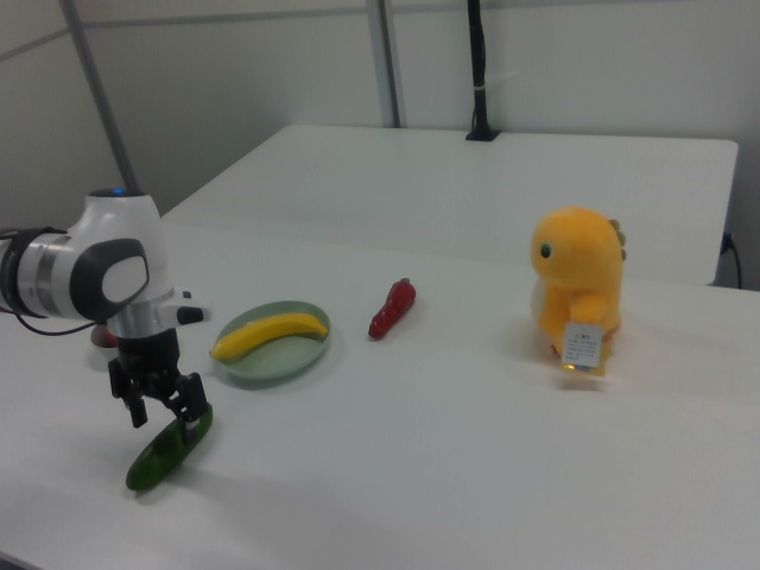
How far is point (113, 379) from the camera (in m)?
0.994
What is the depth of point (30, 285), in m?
0.786
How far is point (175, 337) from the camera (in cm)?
94.7
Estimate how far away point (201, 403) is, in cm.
95.2
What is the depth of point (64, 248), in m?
0.784
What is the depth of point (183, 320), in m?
0.916
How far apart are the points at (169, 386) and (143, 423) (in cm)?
11.9
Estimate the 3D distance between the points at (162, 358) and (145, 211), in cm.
19.3
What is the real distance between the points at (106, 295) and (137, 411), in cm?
27.7
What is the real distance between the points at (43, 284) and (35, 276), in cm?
1.4
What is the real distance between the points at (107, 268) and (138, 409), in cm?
29.6
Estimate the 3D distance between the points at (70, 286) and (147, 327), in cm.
14.3
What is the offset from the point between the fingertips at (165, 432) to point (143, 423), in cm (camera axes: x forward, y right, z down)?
2.0, -3.8, -0.9
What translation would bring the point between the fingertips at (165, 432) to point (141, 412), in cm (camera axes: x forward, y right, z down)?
1.5, -3.8, -2.5
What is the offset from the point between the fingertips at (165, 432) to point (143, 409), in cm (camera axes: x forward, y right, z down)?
1.6, -3.7, -3.0
